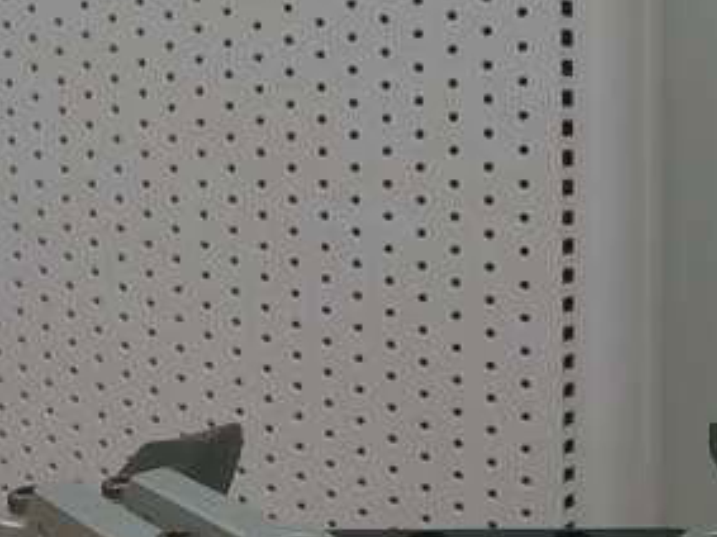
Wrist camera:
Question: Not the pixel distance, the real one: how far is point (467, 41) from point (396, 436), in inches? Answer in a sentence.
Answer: The distance separating point (467, 41) and point (396, 436) is roughly 8 in.

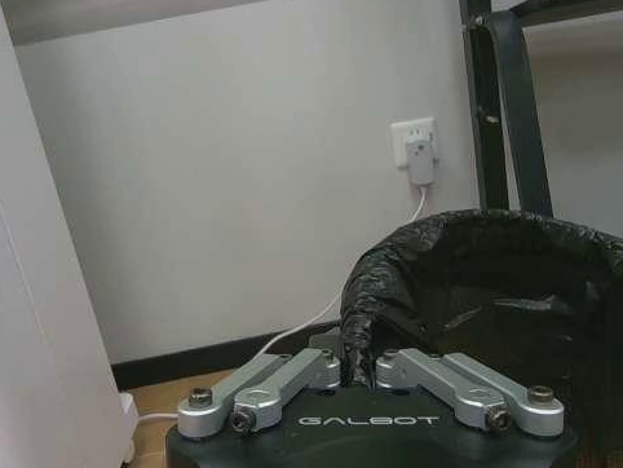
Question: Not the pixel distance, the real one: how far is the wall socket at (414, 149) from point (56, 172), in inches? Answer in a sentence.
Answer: The distance separating the wall socket at (414, 149) and point (56, 172) is roughly 26 in.

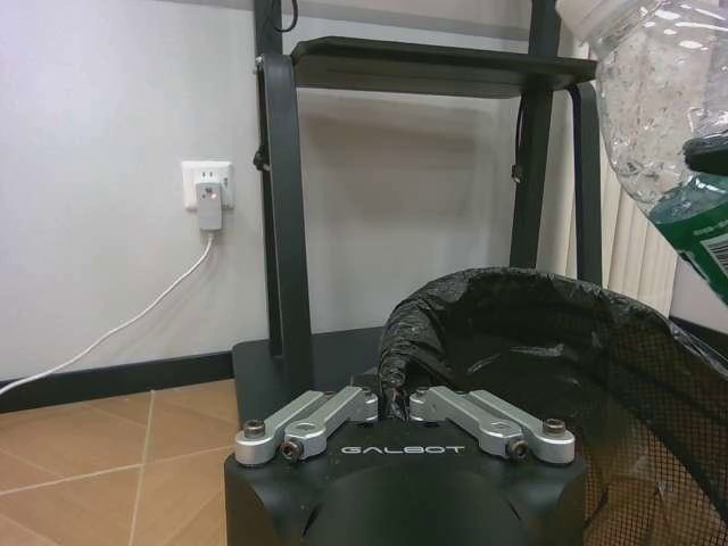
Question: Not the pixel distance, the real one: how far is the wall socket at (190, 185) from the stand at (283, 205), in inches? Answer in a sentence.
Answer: The distance separating the wall socket at (190, 185) and the stand at (283, 205) is roughly 11 in.

